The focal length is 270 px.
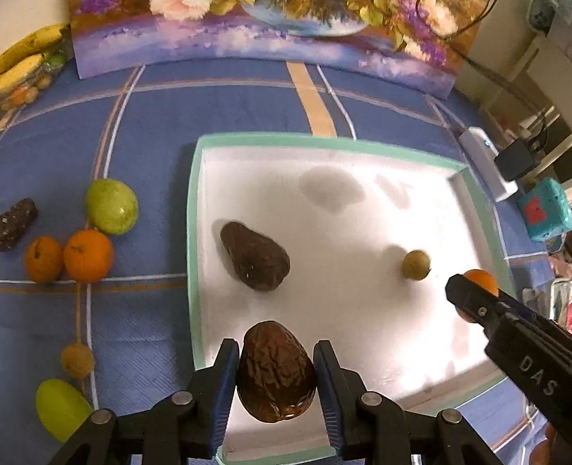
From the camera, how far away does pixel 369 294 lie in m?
0.198

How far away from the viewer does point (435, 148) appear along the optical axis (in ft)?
1.022

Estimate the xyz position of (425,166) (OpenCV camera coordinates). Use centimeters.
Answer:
(15.0, -7.6, 26.3)

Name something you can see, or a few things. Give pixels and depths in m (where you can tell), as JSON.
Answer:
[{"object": "small round olive-brown fruit", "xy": [416, 265], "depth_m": 0.195}, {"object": "blue checked cloth", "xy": [45, 138]}, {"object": "wrinkled brown avocado", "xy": [277, 377], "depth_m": 0.092}, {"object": "green fruit", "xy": [110, 205], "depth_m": 0.159}, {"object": "white tray", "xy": [194, 245], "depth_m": 0.162}, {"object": "small brown fruit", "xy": [78, 361], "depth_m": 0.120}]

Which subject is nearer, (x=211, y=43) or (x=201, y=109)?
(x=201, y=109)

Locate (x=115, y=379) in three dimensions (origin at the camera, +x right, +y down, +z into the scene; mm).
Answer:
(-113, 93, 135)

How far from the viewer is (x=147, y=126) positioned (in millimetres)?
227

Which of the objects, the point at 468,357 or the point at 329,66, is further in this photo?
the point at 329,66

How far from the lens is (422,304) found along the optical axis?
20.4 cm

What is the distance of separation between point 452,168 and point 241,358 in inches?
11.66

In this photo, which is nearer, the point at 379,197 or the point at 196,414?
the point at 196,414

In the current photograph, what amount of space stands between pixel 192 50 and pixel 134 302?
31.5 centimetres

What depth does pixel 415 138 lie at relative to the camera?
306 millimetres

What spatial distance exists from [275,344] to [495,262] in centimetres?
26.2

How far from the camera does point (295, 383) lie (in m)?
0.091

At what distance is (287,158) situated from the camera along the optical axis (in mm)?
232

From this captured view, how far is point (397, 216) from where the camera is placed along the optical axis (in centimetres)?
23.8

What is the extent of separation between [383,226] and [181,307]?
176 mm
